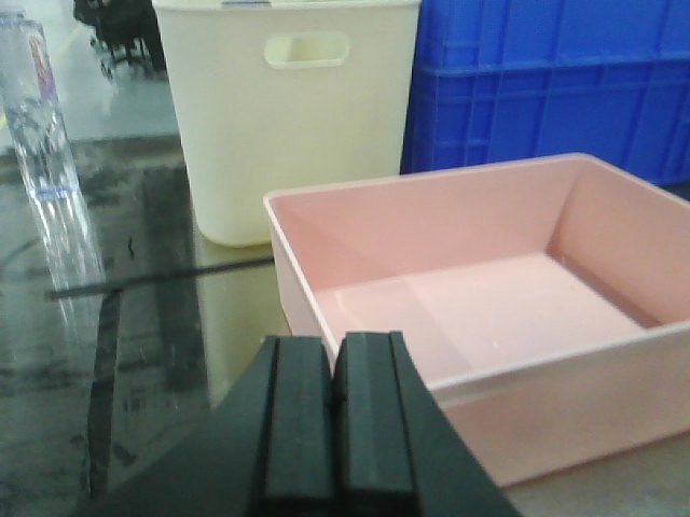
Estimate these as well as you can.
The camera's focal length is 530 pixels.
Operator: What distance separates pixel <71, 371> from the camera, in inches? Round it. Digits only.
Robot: 16
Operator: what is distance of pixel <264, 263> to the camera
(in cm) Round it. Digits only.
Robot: 53
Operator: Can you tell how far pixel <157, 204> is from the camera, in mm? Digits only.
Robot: 658
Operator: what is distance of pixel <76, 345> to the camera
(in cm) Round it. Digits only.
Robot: 42
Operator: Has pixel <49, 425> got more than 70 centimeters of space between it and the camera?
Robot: No
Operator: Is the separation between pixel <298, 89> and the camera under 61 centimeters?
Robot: Yes
